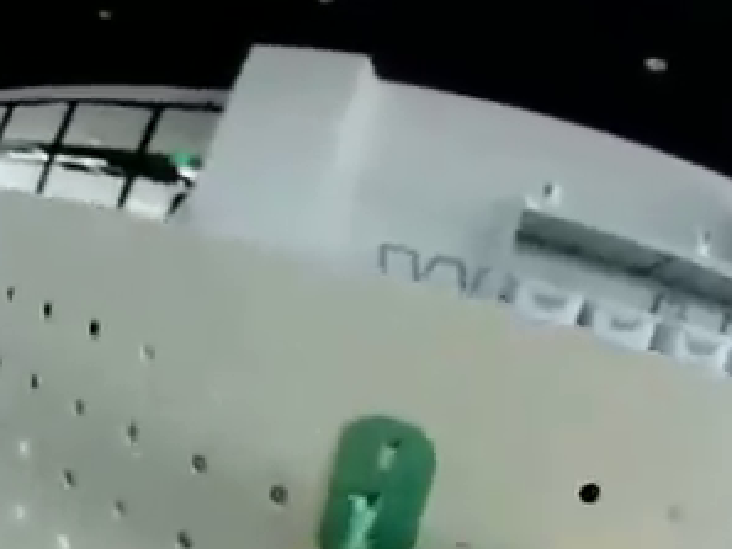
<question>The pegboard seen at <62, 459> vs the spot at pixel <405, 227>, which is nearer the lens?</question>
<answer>The pegboard seen at <62, 459></answer>
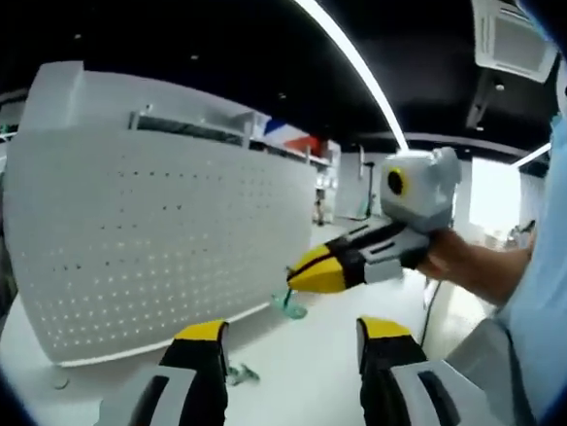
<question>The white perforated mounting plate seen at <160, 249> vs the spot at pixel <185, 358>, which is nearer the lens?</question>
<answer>The spot at pixel <185, 358></answer>
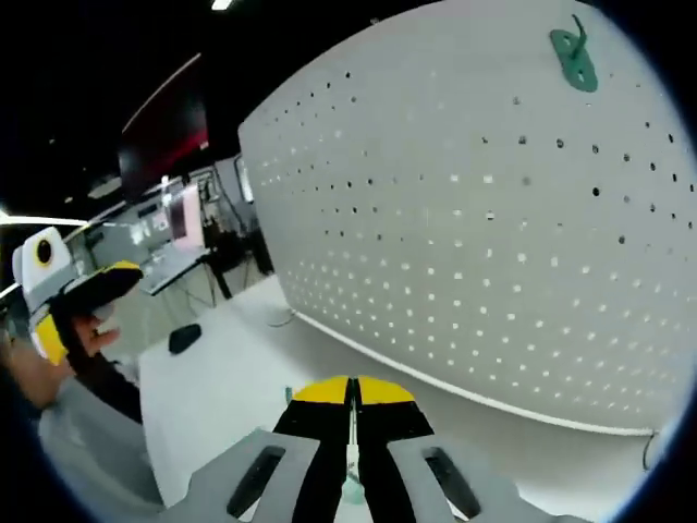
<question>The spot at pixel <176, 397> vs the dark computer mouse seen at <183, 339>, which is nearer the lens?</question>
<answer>The spot at pixel <176, 397></answer>
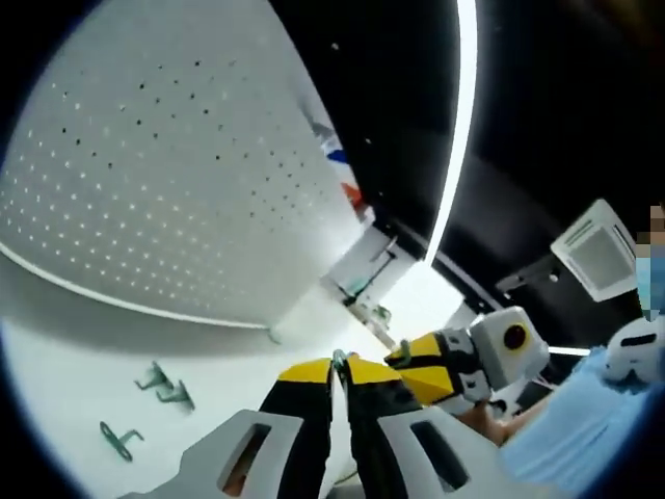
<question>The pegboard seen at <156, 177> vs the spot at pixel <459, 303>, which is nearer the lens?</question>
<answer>The pegboard seen at <156, 177></answer>
